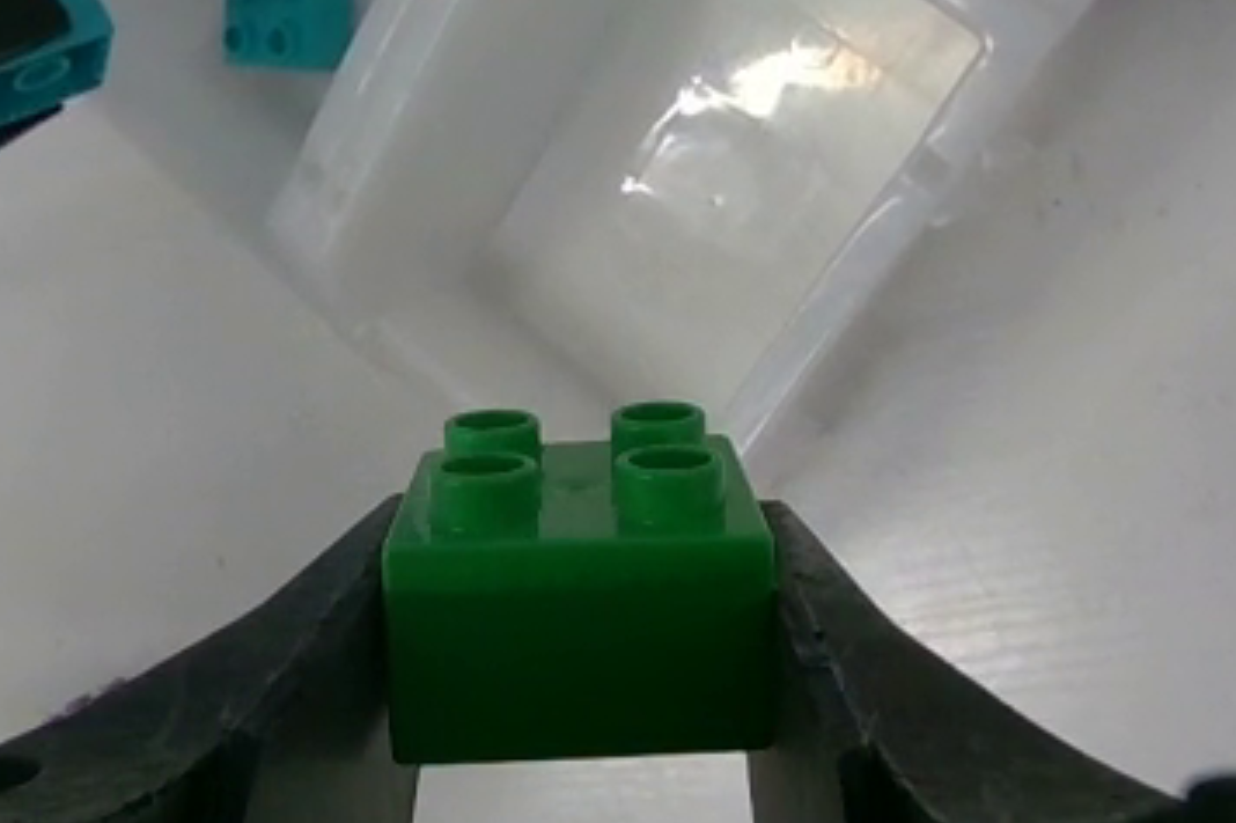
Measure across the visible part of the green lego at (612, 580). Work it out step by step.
Real size ≈ 3.4 cm
Endpoints: (387, 591), (772, 573)
Size in pixels = sqrt((772 - 387)^2 + (591 - 573)^2) = 385 px
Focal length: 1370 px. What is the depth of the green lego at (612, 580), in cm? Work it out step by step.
Distance from the camera = focal length * real size / size in pixels = 1370 * 3.4 / 385 = 12.1 cm
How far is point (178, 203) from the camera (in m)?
0.443
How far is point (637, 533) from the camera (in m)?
0.124
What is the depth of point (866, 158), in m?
0.346
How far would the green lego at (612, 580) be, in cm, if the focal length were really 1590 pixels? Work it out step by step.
Distance from the camera = focal length * real size / size in pixels = 1590 * 3.4 / 385 = 14.0 cm
